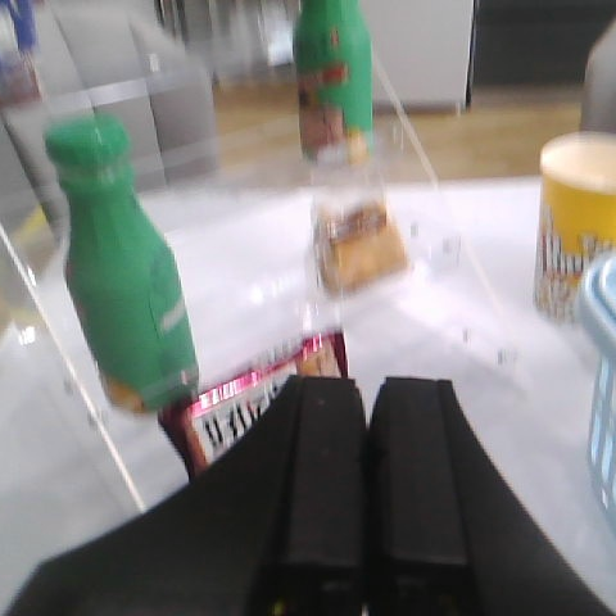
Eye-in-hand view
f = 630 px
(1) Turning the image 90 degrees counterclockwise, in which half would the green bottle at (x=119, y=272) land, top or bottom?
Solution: Bottom.
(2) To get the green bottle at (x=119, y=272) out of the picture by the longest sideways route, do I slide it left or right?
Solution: Right.
